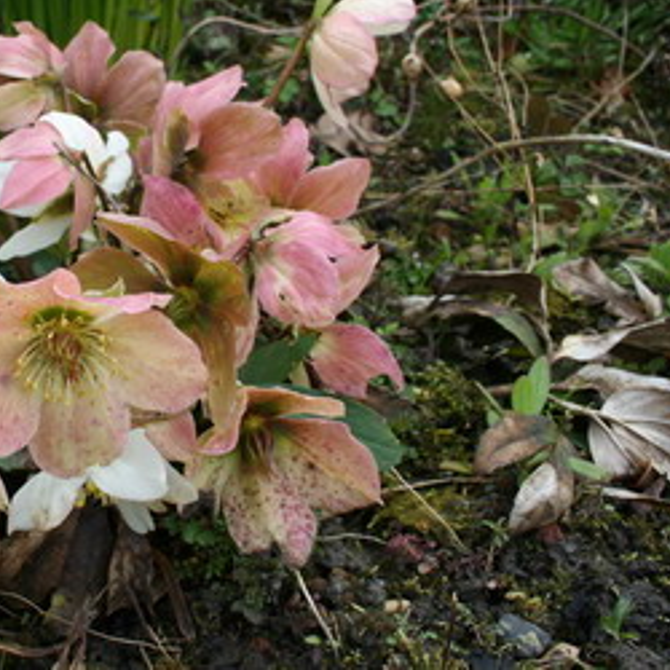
The segment joining the white hellebore flower near (111, 481) and the pink hellebore flower near (73, 371) has a length of 5.5cm.
From where the picture was taken, the fallen leaf near (636, 339) is about 79.9cm away.
From where the picture was taken, the white hellebore flower near (111, 481) is about 63.6cm away.
The fallen leaf near (636, 339) and the hellebore plant near (129, 290) are 28.1cm apart.
The hellebore plant near (129, 290) lies at roughly 63.2cm from the camera.
